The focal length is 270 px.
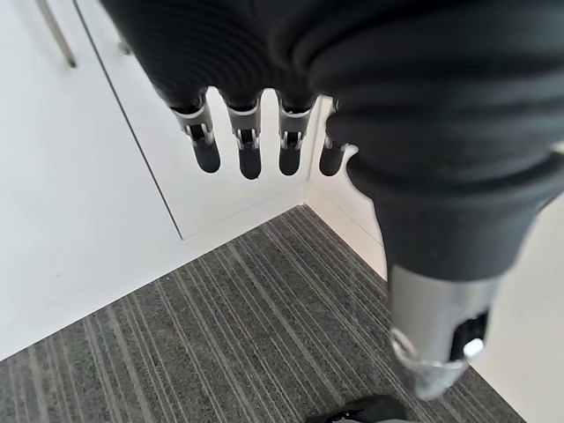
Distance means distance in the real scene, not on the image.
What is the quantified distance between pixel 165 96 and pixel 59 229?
0.475 metres

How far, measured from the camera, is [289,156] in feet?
0.560

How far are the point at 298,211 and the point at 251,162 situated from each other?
602mm

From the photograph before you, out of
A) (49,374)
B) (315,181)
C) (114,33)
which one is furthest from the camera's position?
(315,181)

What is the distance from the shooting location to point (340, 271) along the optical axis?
0.672 m

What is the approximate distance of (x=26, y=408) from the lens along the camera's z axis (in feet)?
1.604

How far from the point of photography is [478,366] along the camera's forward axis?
55.2 centimetres

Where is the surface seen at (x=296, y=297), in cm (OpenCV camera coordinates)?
(2.0, 16.1, 63.0)

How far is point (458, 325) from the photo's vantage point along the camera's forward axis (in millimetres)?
65

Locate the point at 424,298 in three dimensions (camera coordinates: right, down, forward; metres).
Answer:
(0.032, 0.017, 0.065)

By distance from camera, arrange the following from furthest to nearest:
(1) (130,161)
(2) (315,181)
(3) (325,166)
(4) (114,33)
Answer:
1. (2) (315,181)
2. (1) (130,161)
3. (4) (114,33)
4. (3) (325,166)

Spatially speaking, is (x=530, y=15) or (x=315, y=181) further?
(x=315, y=181)

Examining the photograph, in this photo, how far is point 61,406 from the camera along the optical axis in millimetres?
495

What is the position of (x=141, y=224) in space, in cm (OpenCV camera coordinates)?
(-28.2, -0.6, 53.4)

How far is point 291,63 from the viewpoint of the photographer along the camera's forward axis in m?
0.063

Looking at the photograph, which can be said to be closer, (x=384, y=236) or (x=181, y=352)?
(x=384, y=236)

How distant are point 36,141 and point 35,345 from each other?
0.448m

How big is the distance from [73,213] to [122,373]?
0.316 m

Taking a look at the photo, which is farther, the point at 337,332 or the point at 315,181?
the point at 315,181

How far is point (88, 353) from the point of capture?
54.9 cm

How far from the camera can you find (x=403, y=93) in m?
0.047

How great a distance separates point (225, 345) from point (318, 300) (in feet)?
0.726

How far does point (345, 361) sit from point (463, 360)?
0.538 meters
